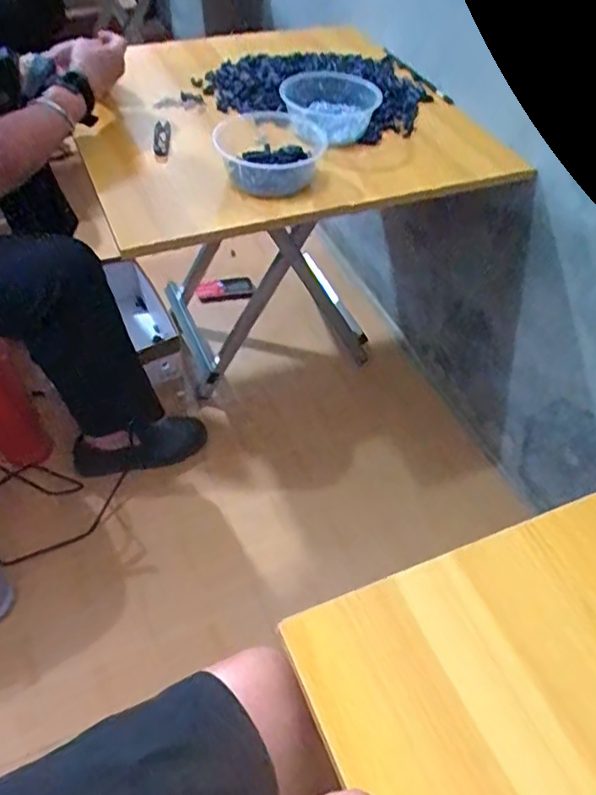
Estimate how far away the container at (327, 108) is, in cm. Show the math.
Edge pixels: (280, 96), (383, 97)
True size: about 15.1 cm
Apparent size = sqrt((383 - 280)^2 + (97 - 96)^2) = 103 px
Focal length: about 630 px
Depth = focal length * true size / apparent size = 630 * 15.1 / 103 = 92.4 cm
